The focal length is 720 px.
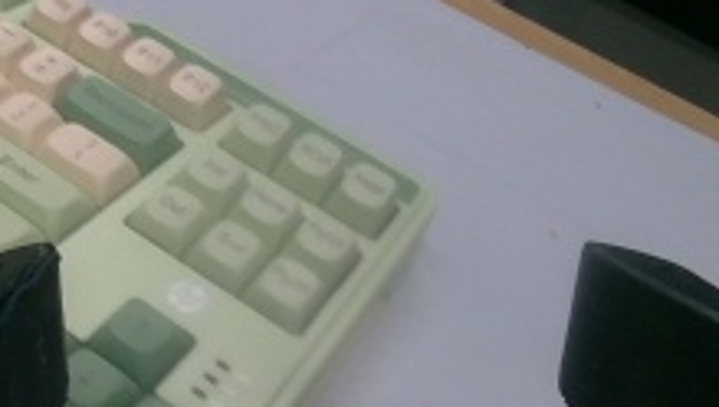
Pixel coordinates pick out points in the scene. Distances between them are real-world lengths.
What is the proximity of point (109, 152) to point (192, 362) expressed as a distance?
69 millimetres

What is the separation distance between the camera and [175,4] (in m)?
0.343

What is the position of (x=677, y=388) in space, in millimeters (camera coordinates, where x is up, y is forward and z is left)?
(-21, 84, -35)

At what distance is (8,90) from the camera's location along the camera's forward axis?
205mm

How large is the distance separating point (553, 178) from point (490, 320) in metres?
0.109

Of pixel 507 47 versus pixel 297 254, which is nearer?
pixel 297 254

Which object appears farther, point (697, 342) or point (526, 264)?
point (526, 264)

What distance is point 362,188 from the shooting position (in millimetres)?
218

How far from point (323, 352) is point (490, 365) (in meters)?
0.078

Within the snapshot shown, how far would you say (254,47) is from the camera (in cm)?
33.9

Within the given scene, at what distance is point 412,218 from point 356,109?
10.9 centimetres

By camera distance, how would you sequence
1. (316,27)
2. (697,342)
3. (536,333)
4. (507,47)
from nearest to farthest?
(697,342) < (536,333) < (316,27) < (507,47)

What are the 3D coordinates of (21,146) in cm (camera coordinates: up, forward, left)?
(1.7, 19.6, 9.7)

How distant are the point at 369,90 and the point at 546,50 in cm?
20.6

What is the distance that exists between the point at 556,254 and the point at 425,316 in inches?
3.18

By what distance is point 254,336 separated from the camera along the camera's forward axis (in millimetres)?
179

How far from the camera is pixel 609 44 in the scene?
1.678 metres

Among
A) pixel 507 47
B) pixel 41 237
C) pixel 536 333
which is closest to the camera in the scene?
pixel 41 237

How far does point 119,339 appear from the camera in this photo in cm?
15.7

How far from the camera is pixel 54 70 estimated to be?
0.214m

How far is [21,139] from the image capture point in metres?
0.196

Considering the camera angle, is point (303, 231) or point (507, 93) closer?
point (303, 231)

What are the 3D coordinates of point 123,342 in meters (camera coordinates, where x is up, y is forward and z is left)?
(-0.032, 0.157, 0.054)
